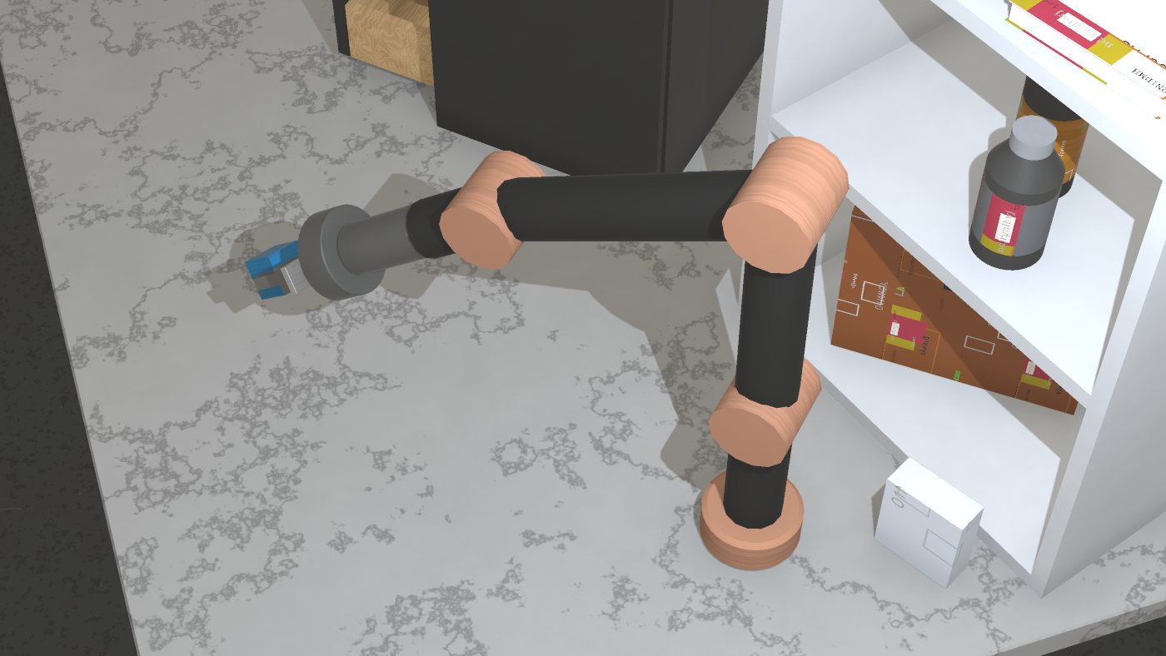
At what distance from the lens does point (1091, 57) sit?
116.9cm

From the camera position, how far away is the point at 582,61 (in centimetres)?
164.2

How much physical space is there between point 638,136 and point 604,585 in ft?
1.365

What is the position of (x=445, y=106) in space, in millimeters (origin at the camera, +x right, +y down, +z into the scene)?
(-125, -203, 1768)

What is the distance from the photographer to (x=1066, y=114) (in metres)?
1.345

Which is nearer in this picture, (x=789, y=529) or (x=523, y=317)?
(x=789, y=529)

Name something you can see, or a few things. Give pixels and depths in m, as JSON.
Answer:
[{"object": "bottle", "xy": [1018, 196], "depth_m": 1.313}]

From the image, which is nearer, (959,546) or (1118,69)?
(1118,69)

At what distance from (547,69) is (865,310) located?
0.350 metres

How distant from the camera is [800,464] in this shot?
5.077 ft

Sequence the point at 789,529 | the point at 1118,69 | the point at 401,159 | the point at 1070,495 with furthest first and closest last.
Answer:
the point at 401,159 > the point at 789,529 > the point at 1070,495 > the point at 1118,69

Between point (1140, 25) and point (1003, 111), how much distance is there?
0.294m

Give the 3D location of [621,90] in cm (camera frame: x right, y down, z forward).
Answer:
(3.3, -20.2, 164.4)

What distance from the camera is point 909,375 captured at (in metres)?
1.588

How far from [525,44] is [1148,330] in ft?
2.093

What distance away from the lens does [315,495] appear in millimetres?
1525

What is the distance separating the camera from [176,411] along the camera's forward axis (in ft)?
5.178

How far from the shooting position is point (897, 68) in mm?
1503
